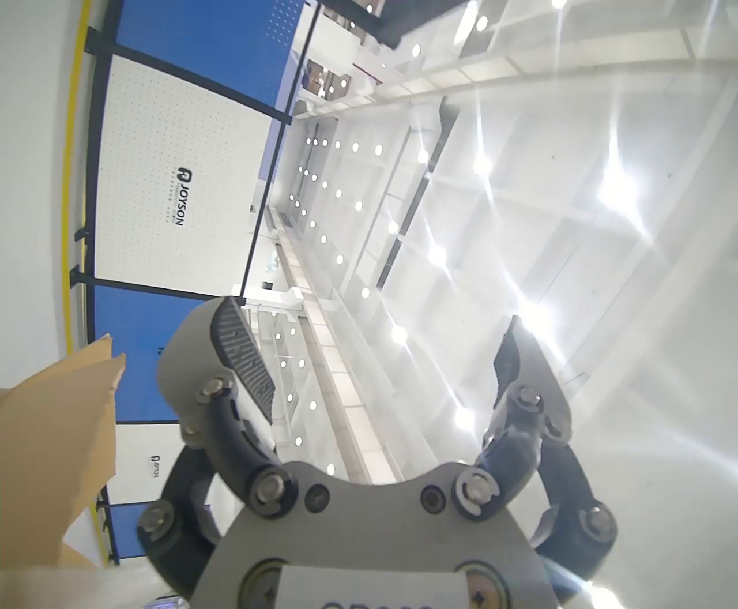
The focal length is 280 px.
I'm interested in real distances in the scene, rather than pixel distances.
### How far from pixel 635,267 is pixel 151,205?
~6.57 m

### So how far away from us is pixel 306,21 in this picture?
~1.64 m

### What is the depth value of pixel 635,267?
~4.52 m

### Tell me the distance between the camera and pixel 132,576.
~3.35 m

### How far away from the viewer does pixel 151,205 sit?
~1.80 m

